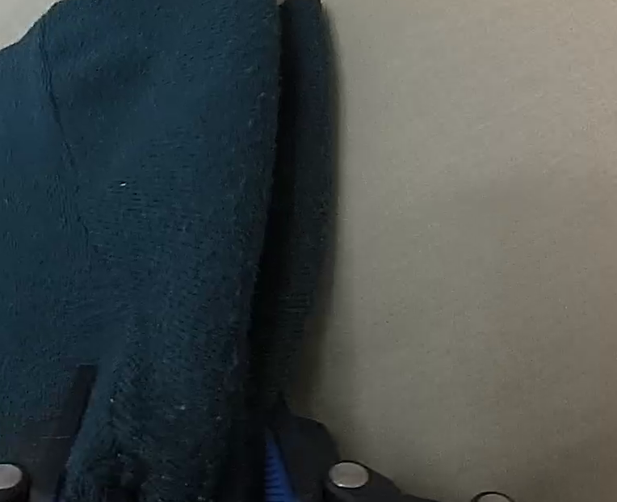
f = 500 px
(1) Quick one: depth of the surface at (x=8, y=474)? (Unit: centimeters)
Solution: About 6.5 centimeters
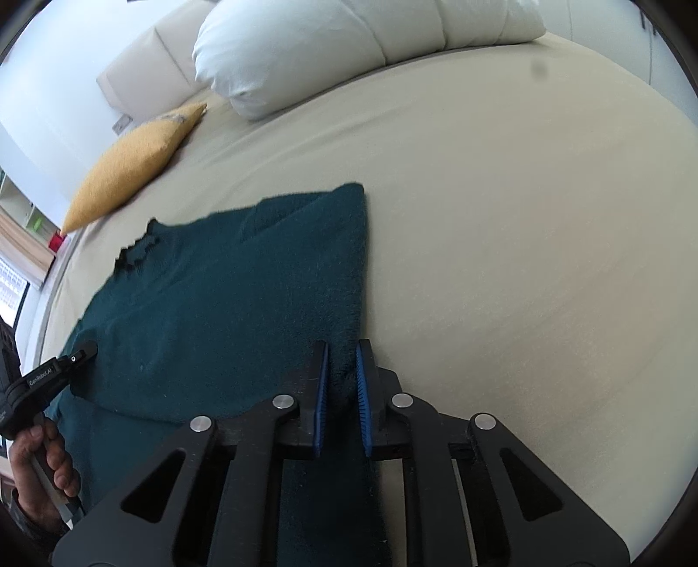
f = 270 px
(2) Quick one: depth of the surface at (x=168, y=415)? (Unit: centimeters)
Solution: About 14.2 centimeters
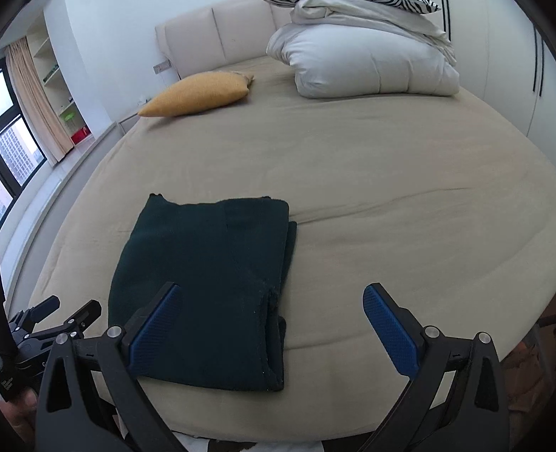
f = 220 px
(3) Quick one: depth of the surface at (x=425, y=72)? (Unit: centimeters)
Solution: About 42.3 centimeters
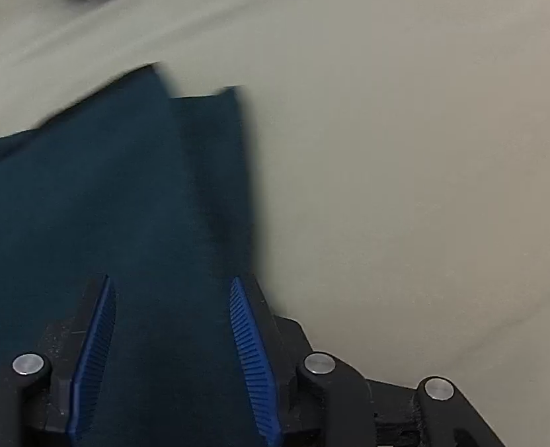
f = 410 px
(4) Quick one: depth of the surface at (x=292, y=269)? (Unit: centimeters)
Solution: About 17.8 centimeters
